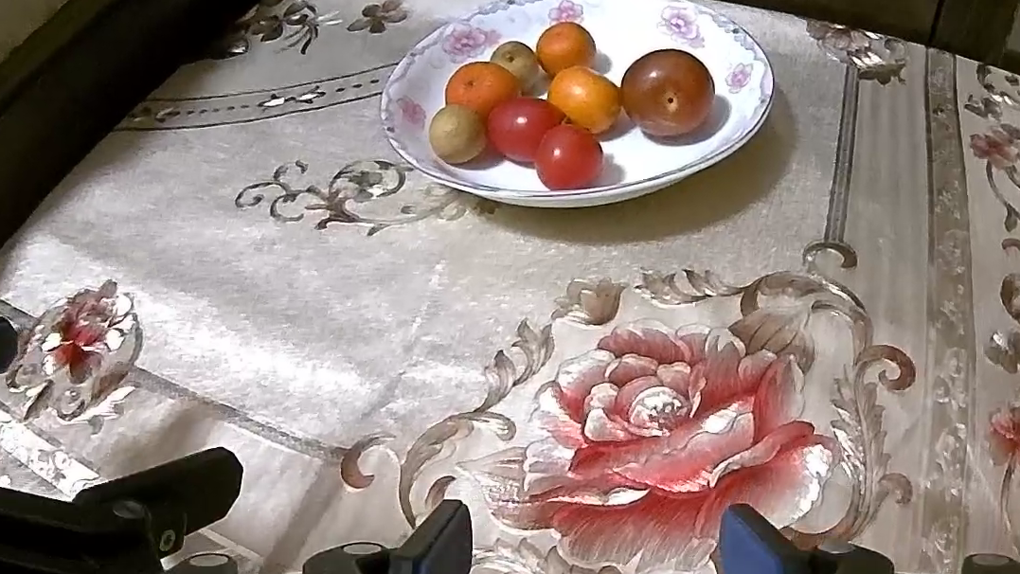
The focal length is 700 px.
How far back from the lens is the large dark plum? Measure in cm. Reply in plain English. Roughly 28.2cm from the viewpoint.
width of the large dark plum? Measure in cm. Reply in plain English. About 4.2cm across.
